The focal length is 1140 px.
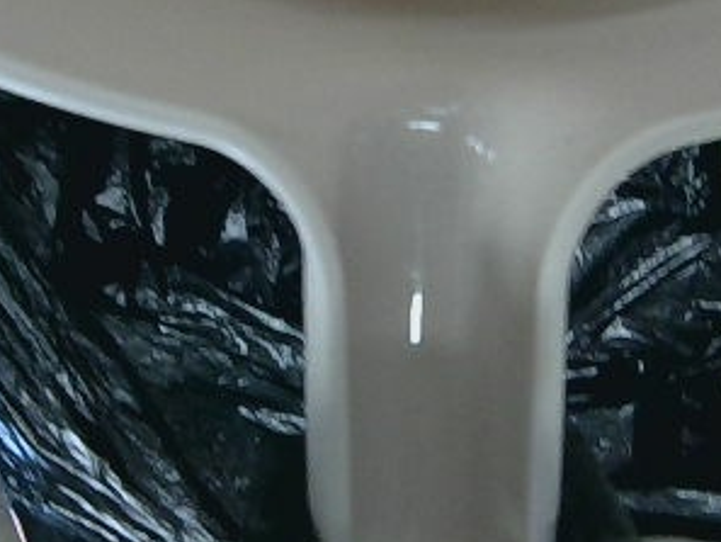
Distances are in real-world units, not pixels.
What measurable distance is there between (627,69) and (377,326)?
0.172 ft

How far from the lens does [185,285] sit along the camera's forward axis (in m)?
0.43

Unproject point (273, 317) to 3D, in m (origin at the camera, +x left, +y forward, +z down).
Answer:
(0.034, 0.436, 0.018)

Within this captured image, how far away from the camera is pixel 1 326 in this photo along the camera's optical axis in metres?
0.41

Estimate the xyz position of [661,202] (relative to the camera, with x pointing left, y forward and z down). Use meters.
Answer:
(-0.121, 0.457, -0.027)

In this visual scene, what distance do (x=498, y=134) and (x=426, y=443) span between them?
42 mm

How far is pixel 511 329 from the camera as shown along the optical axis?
143 mm

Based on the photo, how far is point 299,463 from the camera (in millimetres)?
149

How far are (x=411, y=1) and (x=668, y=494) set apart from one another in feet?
1.15

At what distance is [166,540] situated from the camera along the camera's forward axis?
0.45 meters

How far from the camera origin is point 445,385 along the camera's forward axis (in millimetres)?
145

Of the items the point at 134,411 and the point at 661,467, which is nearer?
the point at 134,411

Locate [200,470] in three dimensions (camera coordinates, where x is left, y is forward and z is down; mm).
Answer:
(62, 445, 77)

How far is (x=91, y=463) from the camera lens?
0.44m

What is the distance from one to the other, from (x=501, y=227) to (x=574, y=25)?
0.143 ft

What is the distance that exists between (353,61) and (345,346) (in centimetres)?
4.4

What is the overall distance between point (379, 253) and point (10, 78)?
51 millimetres

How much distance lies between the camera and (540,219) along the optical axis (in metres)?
0.14

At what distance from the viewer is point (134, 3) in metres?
0.17
